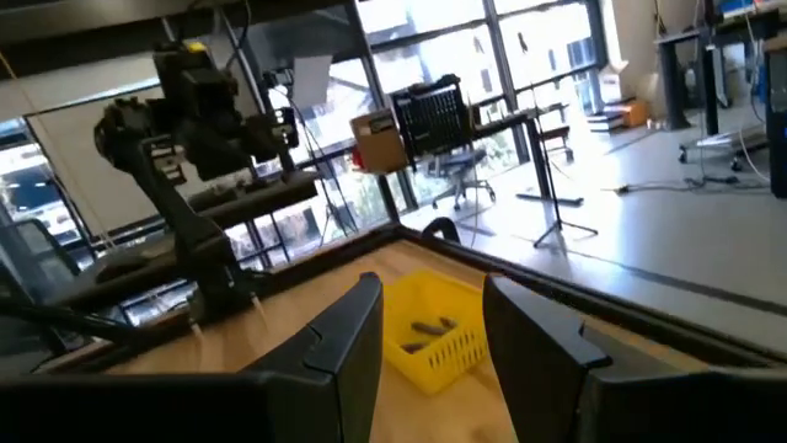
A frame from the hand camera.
my fingertips and the yellow bin near (427, 295): how far apart? 15.9 inches from the fingertips.
